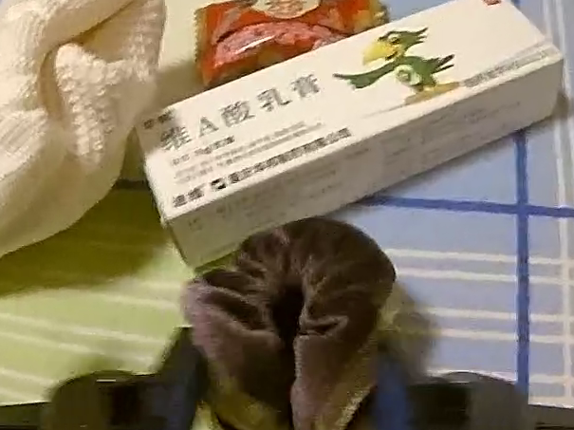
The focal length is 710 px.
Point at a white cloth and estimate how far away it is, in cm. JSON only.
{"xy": [62, 79], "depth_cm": 18.0}
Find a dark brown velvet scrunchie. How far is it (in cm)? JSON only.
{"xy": [284, 323], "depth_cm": 13.8}
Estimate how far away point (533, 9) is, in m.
0.254
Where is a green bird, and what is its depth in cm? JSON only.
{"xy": [389, 52], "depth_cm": 20.9}
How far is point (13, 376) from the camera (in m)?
0.189
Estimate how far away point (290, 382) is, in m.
0.128
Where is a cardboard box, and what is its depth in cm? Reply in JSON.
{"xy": [310, 134], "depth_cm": 19.4}
